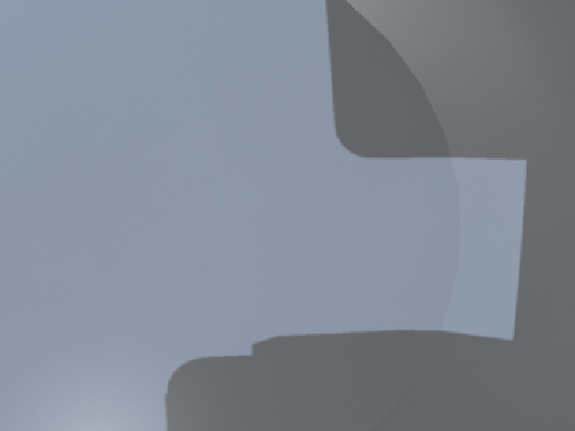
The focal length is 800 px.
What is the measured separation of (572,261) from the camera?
0.146 metres

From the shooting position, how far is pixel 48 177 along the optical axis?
13.7cm

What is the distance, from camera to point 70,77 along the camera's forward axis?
0.132m

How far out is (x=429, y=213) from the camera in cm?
14.8

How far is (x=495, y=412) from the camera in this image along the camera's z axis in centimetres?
15.8

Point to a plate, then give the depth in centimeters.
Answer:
[238,188], 14.2 centimeters

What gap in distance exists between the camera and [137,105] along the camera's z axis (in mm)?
135
